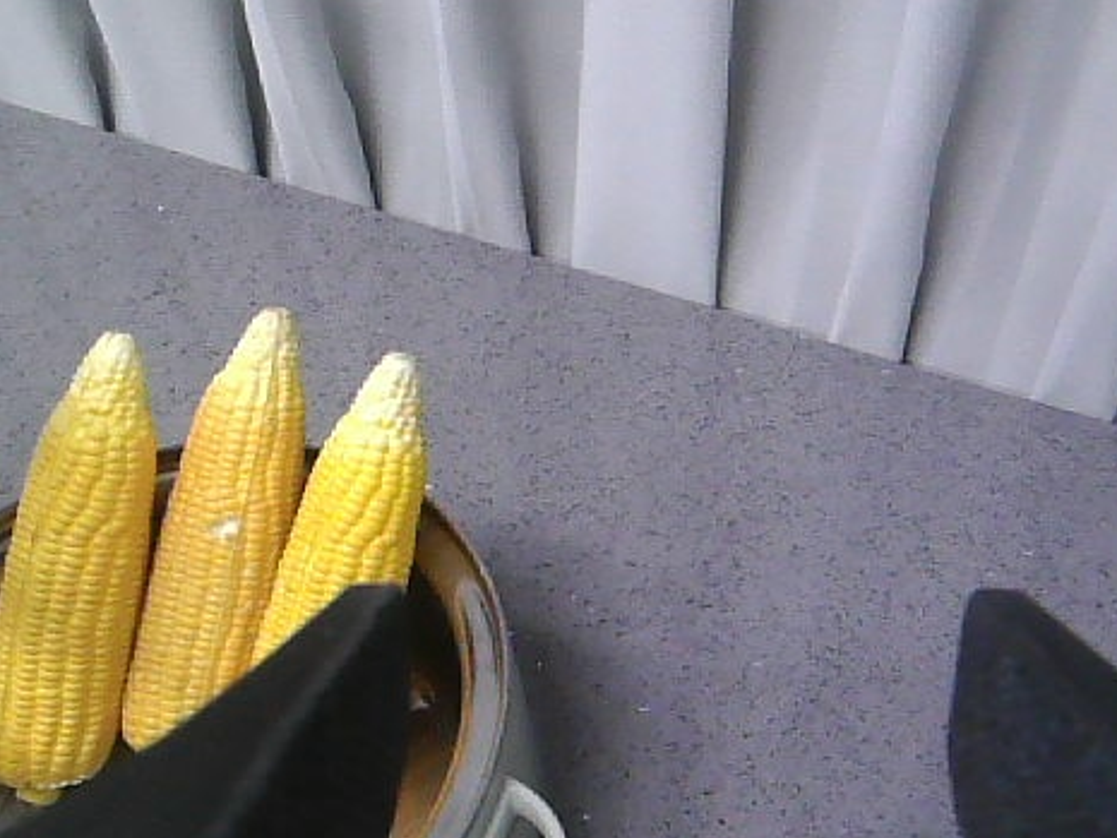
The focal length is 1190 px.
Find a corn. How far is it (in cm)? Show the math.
Pixel: (227, 522)
Endpoints: (167, 516), (282, 550)
Apparent span = sqrt((282 - 167)^2 + (550 - 516)^2) = 120 px
True span: about 4.3 cm
Distance = focal length * true span / apparent span = 1190 * 4.3 / 120 = 42.6 cm
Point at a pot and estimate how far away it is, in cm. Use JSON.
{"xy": [474, 817], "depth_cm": 38.8}
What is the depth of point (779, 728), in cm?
56.2
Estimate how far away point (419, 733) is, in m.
0.468
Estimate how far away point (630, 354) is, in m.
0.732
